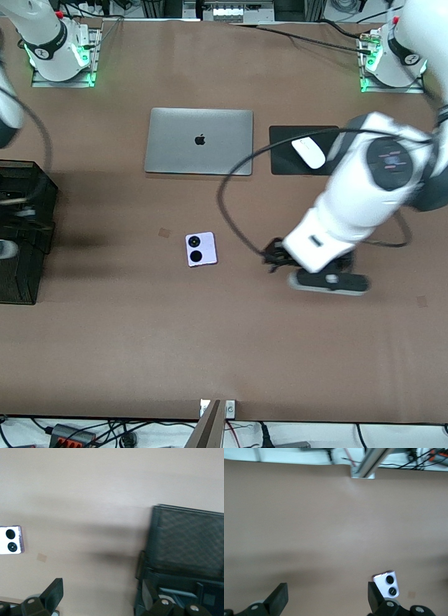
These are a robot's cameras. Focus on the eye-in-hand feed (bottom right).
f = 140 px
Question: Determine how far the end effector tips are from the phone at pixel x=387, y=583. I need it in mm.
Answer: 352mm

